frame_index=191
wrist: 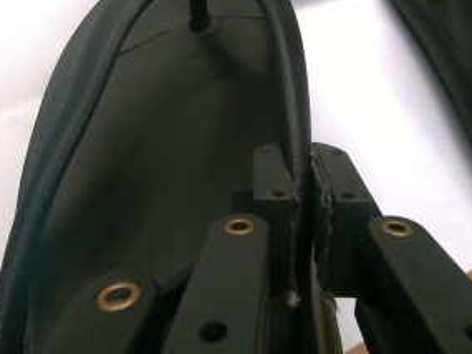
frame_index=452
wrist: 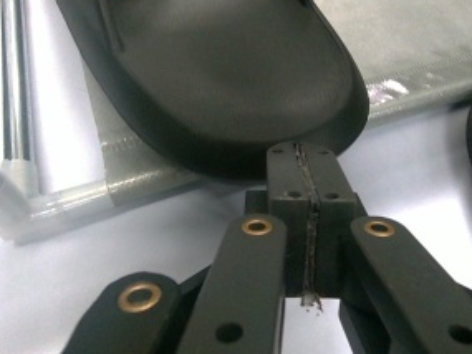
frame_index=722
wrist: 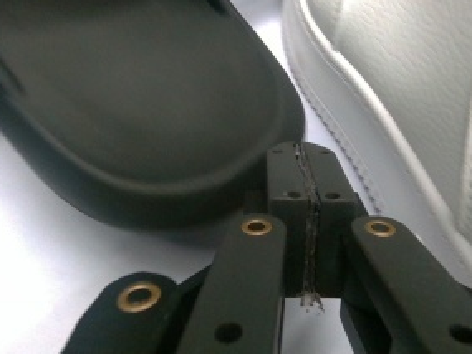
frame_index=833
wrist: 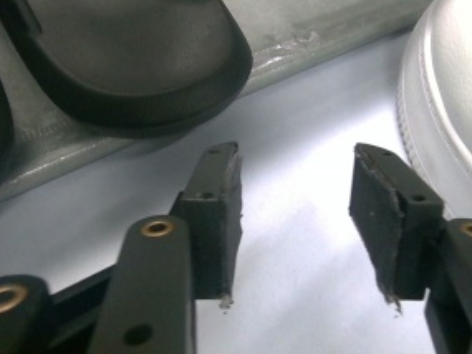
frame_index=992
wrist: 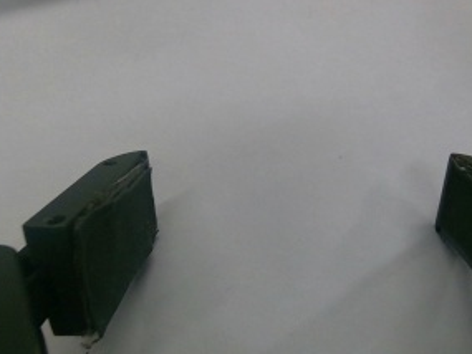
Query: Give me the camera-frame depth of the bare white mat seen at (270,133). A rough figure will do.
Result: Looks like 0.12 metres.
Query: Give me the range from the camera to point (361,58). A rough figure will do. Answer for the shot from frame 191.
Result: Roughly 0.24 metres from the viewpoint.
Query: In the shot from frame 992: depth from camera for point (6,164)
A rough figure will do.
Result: 0.12 metres or so.
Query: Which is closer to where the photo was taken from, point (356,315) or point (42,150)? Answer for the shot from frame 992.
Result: Point (356,315) is in front.
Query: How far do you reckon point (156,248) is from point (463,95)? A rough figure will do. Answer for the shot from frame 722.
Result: Estimated: 0.10 metres.
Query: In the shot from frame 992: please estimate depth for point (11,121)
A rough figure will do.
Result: Depth: 0.13 metres.
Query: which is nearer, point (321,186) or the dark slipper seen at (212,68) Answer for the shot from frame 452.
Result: Point (321,186) is closest.
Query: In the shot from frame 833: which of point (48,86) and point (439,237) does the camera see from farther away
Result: Point (48,86) is further.
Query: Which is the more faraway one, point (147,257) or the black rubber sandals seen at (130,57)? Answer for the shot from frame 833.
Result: the black rubber sandals seen at (130,57)
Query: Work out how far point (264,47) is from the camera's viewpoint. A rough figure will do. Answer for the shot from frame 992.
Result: Its depth is about 0.15 metres.
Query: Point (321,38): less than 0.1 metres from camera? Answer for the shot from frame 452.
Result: no
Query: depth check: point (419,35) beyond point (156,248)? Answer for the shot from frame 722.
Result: no
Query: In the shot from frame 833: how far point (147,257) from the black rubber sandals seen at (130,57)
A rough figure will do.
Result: I'd say 0.10 metres.
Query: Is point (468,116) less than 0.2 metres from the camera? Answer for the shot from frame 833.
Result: yes
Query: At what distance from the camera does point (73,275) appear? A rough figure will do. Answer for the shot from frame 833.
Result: The camera is 0.13 metres from point (73,275).
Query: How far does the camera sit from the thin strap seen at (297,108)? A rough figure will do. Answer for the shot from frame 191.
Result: Roughly 0.11 metres.
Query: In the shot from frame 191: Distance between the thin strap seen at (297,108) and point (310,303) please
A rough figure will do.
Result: Looks like 0.06 metres.
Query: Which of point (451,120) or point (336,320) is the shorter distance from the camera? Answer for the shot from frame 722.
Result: That's point (451,120).
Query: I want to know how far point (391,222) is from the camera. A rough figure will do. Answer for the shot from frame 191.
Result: The camera is 0.07 metres from point (391,222).
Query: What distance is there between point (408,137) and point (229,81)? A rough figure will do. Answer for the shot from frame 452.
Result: roughly 0.09 metres
